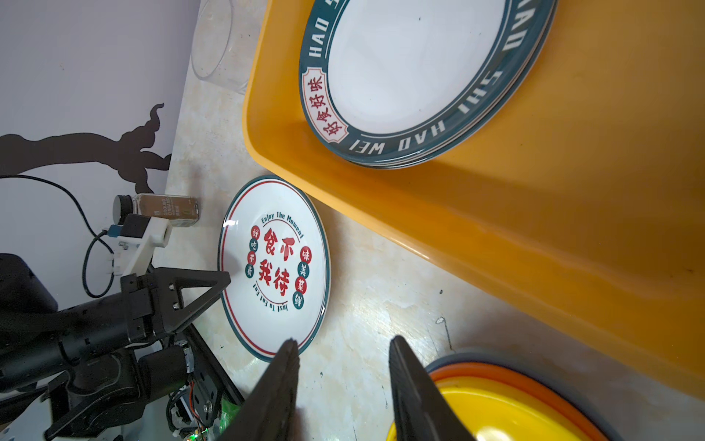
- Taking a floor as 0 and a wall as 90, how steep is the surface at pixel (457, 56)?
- Approximately 9 deg.
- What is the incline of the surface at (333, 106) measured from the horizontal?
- Approximately 20 deg.
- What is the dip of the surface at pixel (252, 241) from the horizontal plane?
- Approximately 4 deg.
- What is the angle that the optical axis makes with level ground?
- Approximately 57 deg.
